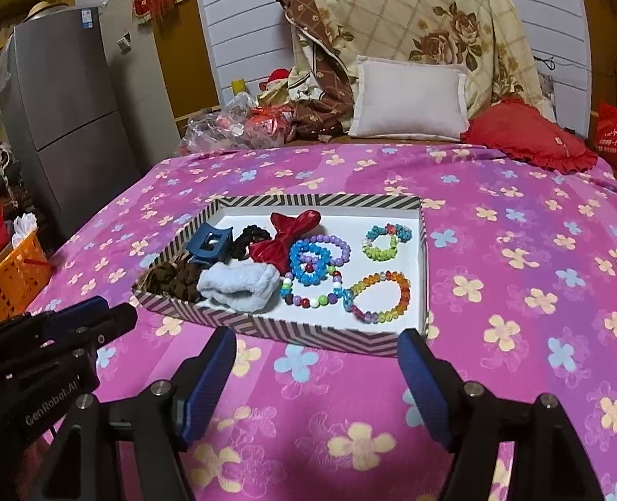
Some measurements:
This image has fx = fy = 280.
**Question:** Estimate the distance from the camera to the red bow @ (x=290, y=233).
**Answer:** 36.1 centimetres.

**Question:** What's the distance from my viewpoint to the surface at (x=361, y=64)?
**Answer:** 90.0 centimetres.

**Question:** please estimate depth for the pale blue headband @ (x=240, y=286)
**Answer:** 26.8 centimetres.

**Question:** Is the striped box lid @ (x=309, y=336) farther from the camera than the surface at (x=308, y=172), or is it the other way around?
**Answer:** The surface at (x=308, y=172).

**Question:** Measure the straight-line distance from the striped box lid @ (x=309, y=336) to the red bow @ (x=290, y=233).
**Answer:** 16.4 centimetres.

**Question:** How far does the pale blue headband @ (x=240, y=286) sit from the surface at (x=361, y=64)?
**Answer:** 102.2 centimetres.

